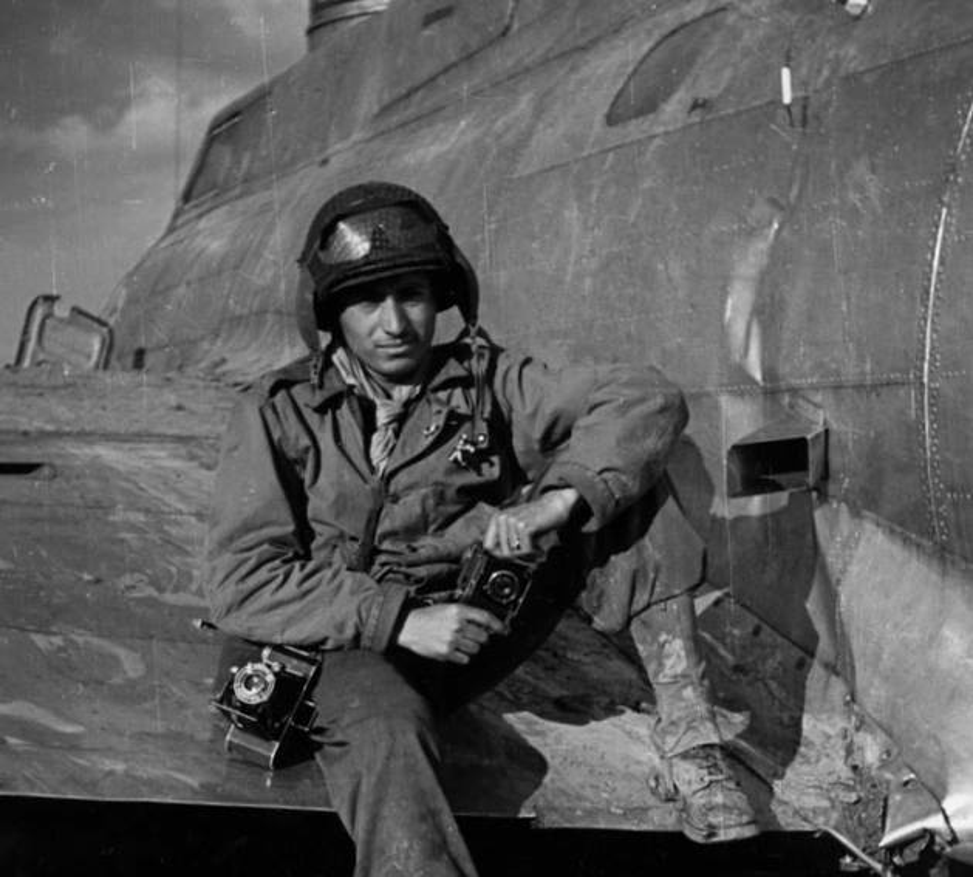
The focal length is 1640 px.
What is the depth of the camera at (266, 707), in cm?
361.5
